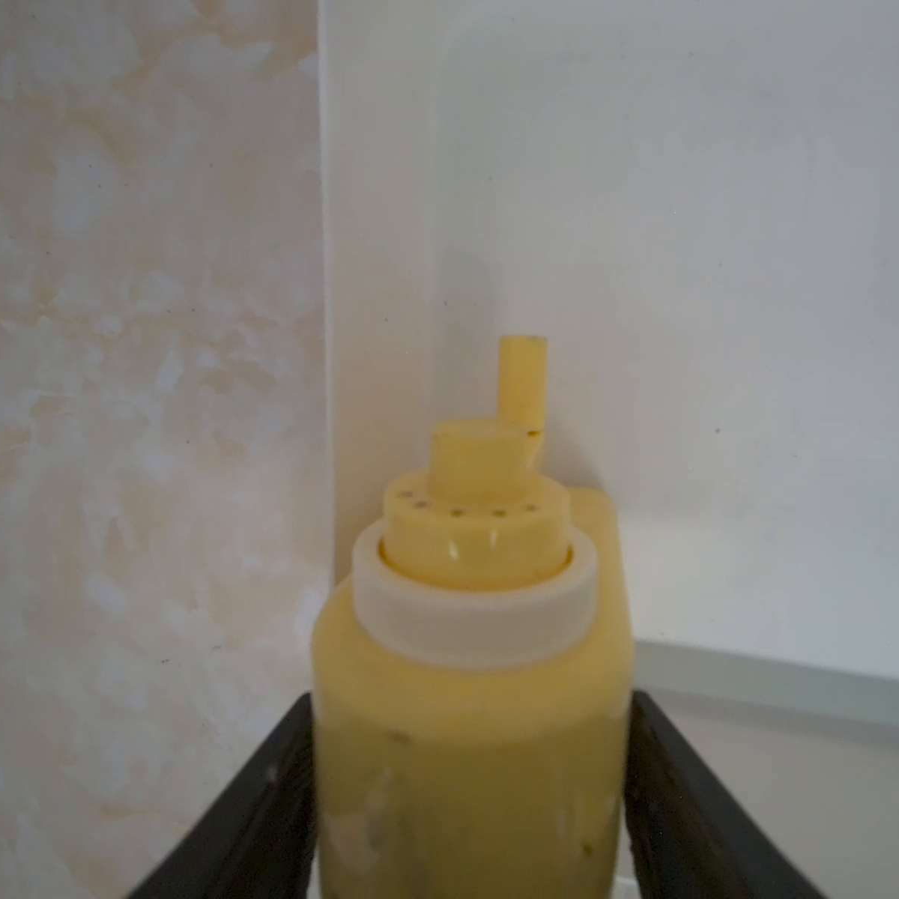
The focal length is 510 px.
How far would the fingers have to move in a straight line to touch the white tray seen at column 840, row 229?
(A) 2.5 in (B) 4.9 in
B
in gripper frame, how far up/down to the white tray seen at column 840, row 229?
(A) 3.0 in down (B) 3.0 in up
B
